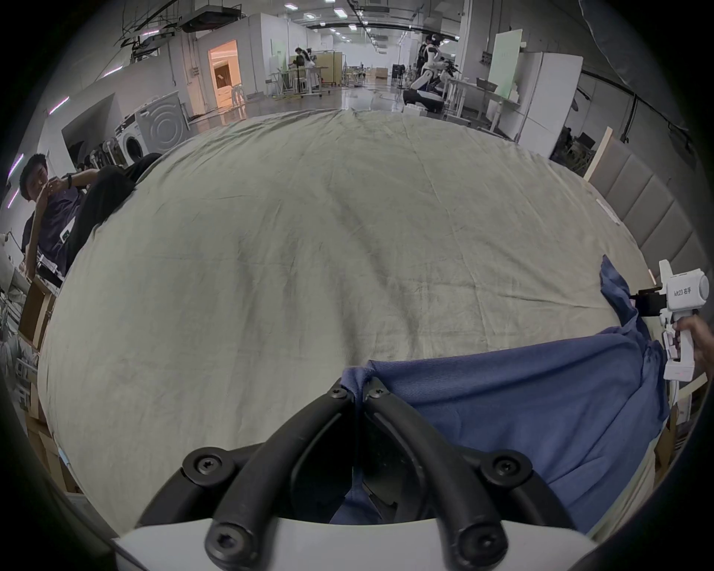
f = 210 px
**Point (486,193) nearer to the lens than point (240,283)?**
No

**Point (362,102) vs point (194,360), which is nearer the lens?**
point (194,360)

**Looking at this photo, would you say point (238,282) is nearer to the camera than point (402,228)?**
Yes

**Compute the norm of the vector from point (267,249) to point (240,283). Answer in mm.**
45

**Distance of point (267,249) from the lens in mm?**
203

**Compute the norm of the vector from point (486,193) to point (194,360). Answer in mm.**
443

**How far apart are point (362,102) and point (238,282) in real space, point to point in mm?**
4359

